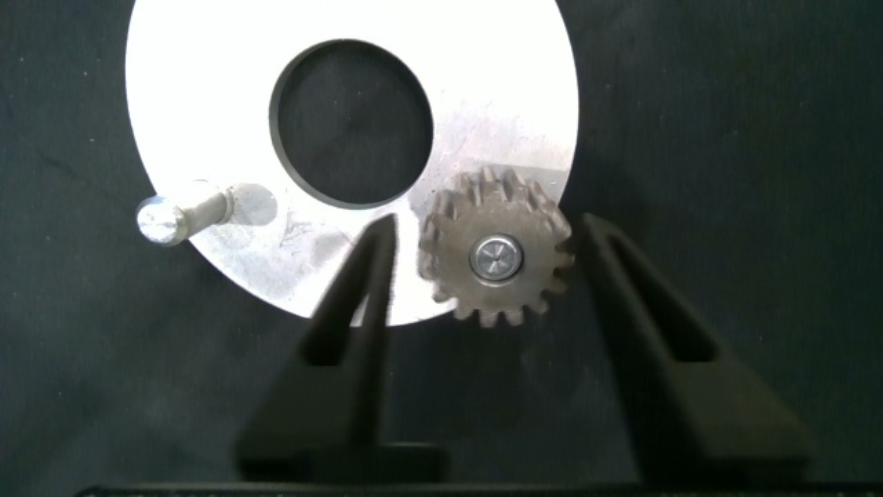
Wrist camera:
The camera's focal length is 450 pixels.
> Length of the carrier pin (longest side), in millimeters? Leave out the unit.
29
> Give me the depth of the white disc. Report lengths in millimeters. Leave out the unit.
133
